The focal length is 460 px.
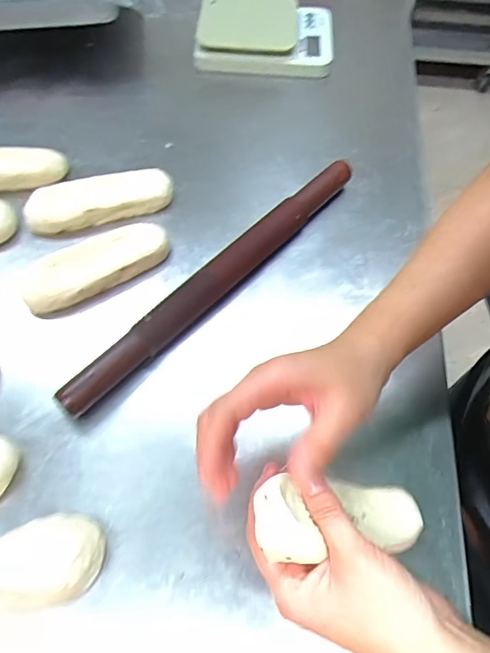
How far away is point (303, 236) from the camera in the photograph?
1.635ft

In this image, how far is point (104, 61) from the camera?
0.708 meters

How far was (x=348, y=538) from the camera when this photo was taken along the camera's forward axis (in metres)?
0.255

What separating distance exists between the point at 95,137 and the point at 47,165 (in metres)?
0.094

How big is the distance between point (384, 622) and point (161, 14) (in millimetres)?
744

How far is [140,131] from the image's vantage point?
61.8 cm

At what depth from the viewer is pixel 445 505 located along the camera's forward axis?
1.221 ft

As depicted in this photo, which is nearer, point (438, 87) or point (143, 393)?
point (143, 393)

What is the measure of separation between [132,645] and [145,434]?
153 millimetres

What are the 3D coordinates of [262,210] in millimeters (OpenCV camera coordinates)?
(20, -132, 525)

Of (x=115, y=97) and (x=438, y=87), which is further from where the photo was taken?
(x=438, y=87)

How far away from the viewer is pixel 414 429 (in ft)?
1.312

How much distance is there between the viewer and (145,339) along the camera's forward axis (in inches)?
16.40

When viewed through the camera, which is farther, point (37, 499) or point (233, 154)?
point (233, 154)

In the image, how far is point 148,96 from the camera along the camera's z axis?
0.660m

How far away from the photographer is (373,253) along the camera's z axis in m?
0.495

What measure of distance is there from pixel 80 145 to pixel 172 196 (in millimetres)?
170

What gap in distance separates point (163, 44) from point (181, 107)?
4.46 inches

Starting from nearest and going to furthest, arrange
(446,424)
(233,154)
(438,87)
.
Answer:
1. (446,424)
2. (233,154)
3. (438,87)

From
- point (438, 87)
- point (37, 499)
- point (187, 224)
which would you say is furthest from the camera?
point (438, 87)

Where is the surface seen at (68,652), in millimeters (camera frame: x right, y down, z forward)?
(-126, 232, 328)

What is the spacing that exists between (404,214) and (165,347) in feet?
1.015

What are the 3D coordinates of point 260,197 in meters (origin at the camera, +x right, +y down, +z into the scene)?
(0.018, -0.151, 0.542)
